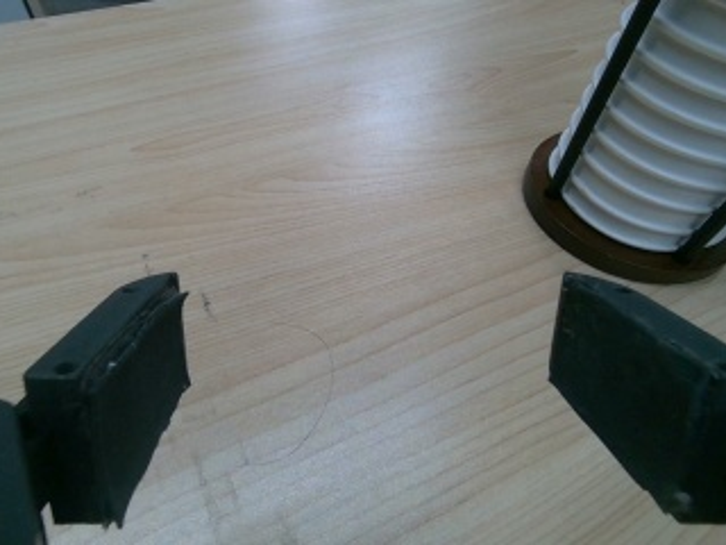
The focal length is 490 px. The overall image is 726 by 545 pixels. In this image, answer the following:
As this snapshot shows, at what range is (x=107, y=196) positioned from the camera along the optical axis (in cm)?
24.4

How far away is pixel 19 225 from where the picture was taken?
226mm

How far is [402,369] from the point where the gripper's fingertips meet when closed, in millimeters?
95

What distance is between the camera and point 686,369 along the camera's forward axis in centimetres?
7.3

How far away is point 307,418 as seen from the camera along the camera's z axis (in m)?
0.185

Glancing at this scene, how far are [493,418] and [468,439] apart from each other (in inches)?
0.54

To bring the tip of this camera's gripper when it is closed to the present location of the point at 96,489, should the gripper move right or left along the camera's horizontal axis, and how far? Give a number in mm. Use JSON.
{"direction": "left", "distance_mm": 35}

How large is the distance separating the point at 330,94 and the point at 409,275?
0.151 metres

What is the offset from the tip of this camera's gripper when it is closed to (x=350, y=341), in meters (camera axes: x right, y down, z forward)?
(-0.005, 0.022, 0.094)

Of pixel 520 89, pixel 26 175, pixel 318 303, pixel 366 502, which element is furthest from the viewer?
pixel 520 89

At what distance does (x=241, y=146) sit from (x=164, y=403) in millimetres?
220

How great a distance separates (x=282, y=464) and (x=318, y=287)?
80 mm

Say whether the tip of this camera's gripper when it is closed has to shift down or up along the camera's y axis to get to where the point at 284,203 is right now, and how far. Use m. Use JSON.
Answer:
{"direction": "up", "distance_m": 0.044}

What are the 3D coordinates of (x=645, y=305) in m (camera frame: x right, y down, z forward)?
(0.048, 0.006, 0.088)

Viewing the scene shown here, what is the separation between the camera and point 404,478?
0.175 metres

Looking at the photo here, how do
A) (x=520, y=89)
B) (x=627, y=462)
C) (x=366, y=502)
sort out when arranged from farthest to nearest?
(x=520, y=89) → (x=366, y=502) → (x=627, y=462)

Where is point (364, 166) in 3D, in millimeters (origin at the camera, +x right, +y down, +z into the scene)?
(0, -59, 277)

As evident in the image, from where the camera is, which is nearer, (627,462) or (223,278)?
(627,462)

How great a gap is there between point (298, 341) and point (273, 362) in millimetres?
14

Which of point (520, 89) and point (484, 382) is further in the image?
point (520, 89)

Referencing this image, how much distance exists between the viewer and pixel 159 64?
1.065ft

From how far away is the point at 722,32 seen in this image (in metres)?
0.176

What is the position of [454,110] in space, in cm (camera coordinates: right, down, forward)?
(5.8, -10.3, 32.0)

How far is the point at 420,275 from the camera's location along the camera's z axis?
233mm

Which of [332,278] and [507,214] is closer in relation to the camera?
[332,278]

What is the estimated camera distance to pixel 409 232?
0.820ft

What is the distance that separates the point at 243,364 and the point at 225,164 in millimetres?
124
